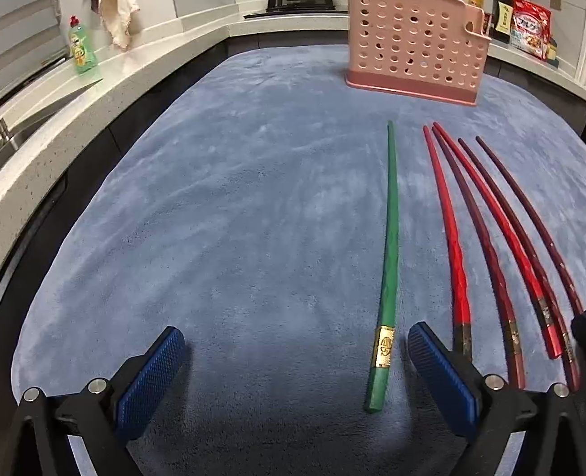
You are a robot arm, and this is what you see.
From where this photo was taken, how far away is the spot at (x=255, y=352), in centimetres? approx. 12 cm
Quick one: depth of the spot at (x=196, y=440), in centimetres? approx. 9 cm
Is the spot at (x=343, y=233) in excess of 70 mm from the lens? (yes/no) yes
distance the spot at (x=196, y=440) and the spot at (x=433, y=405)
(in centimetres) approx. 11 cm
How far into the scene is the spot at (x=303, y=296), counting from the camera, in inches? approx. 5 in
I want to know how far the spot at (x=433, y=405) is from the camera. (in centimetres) approx. 10 cm
